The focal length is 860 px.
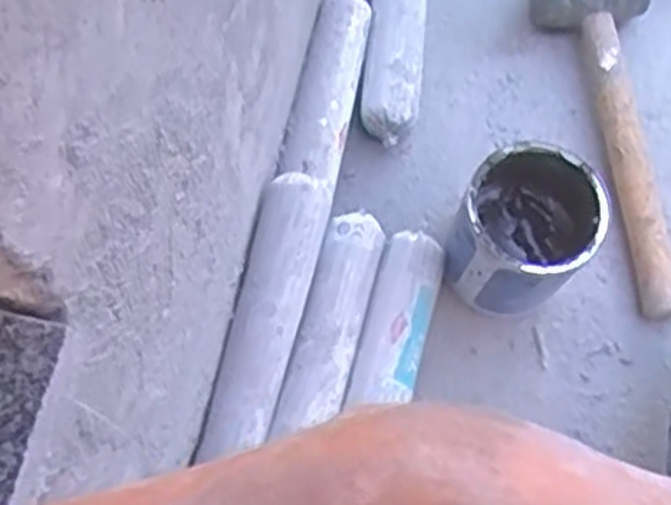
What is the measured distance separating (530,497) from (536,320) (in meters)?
0.531

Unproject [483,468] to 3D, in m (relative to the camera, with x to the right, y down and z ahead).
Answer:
(0.033, 0.048, 0.196)

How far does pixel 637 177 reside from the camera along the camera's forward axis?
2.404 feet

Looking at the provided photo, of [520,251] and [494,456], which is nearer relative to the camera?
[494,456]

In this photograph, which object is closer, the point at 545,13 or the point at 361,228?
the point at 361,228

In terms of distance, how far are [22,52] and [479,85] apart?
0.623 m

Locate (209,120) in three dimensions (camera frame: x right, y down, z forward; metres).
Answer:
(-0.064, -0.067, 0.436)

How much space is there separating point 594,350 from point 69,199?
0.543 metres

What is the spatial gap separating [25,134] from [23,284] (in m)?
0.059

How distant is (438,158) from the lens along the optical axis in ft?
2.540

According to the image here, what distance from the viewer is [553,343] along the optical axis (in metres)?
0.710

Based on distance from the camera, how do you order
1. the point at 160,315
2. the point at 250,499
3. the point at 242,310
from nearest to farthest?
the point at 250,499, the point at 160,315, the point at 242,310

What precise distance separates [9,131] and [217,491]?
10.6 cm

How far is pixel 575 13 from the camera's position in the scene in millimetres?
787

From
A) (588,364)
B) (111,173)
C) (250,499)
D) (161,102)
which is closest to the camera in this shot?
(250,499)

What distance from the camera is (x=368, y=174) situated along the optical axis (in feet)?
2.487

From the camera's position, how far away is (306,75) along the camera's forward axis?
0.738m

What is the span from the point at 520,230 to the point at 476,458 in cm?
51.1

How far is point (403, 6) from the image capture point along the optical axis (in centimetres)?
77.8

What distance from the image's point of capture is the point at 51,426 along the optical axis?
28.6 centimetres

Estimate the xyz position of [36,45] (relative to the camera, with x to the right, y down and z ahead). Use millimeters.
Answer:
(-78, -54, 223)

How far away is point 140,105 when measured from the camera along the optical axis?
12.48 inches

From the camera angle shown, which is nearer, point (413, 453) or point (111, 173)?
point (413, 453)
